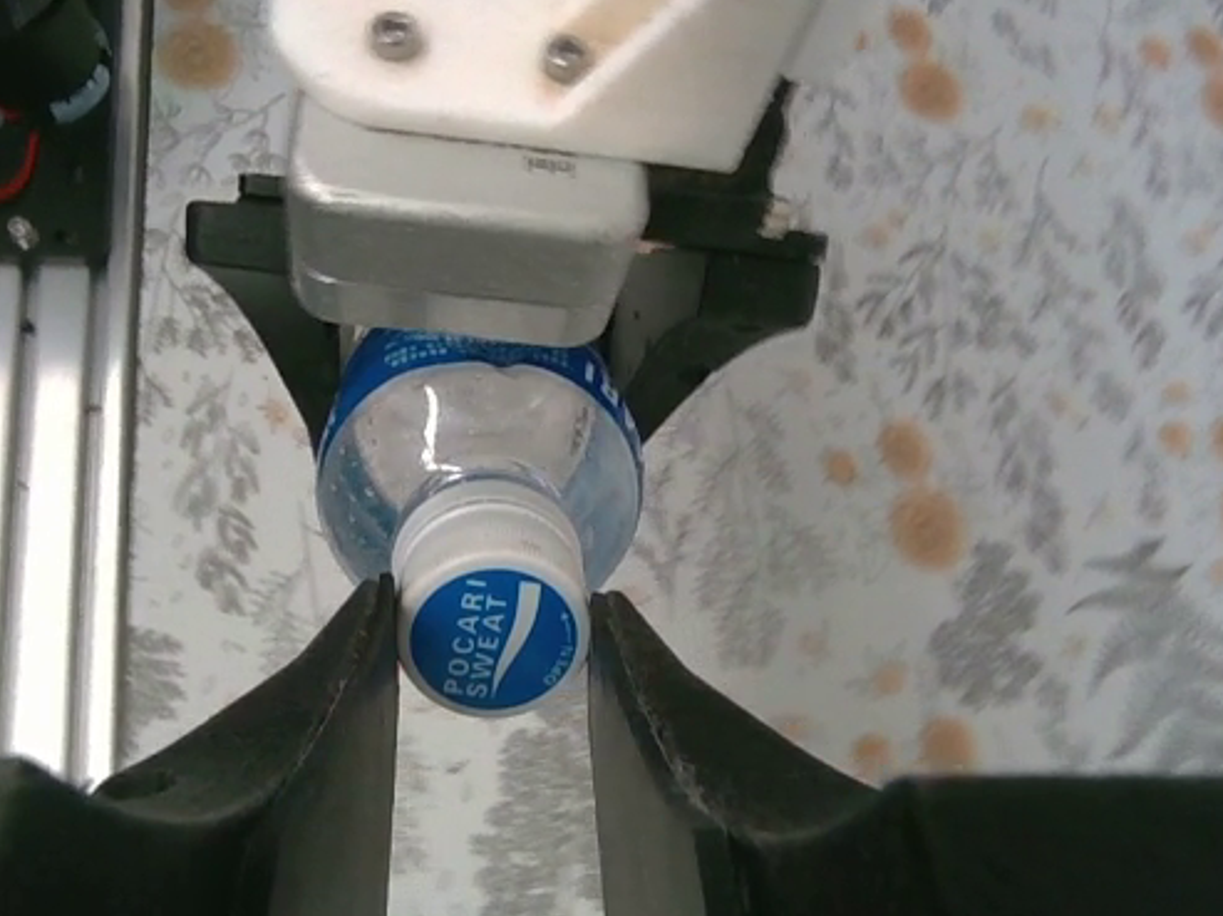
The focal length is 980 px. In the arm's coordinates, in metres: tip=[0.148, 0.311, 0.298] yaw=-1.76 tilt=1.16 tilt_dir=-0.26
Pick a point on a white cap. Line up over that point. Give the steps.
White cap: at (489, 631)
Where the gripper would land: (499, 608)
Error right in the image ≈ -0.003 m
Error up in the image ≈ -0.005 m
Image right, in the arm's axes = (cos(yaw), sin(yaw)) = (cos(-1.76), sin(-1.76)) = (-0.188, -0.982)
Image up, in the arm's axes = (-sin(yaw), cos(yaw)) = (0.982, -0.188)
Move = error right × image right + error up × image up = -0.003 × (-0.188, -0.982) + (-0.005) × (0.982, -0.188) = (-0.004, 0.004) m
New position = tip + move = (0.148, 0.311) + (-0.004, 0.004) = (0.144, 0.315) m
Distance to move = √((-0.004)² + 0.004²) = 0.006 m
Lined up before the move (within 0.02 m)? 0.006 < 0.02, so yes
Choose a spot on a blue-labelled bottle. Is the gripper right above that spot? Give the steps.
Blue-labelled bottle: at (477, 450)
Where the gripper would land: (499, 608)
Error right in the image ≈ -0.003 m
Error up in the image ≈ 0.029 m
Image right, in the arm's axes = (cos(yaw), sin(yaw)) = (cos(-1.76), sin(-1.76)) = (-0.188, -0.982)
Image up, in the arm's axes = (-sin(yaw), cos(yaw)) = (0.982, -0.188)
Move = error right × image right + error up × image up = -0.003 × (-0.188, -0.982) + 0.029 × (0.982, -0.188) = (0.029, -0.003) m
New position = tip + move = (0.148, 0.311) + (0.029, -0.003) = (0.177, 0.308) m
Distance to move = √(0.029² + (-0.003)²) = 0.029 m
Lined up (within 0.02 m)? 0.029 ≥ 0.02, so no
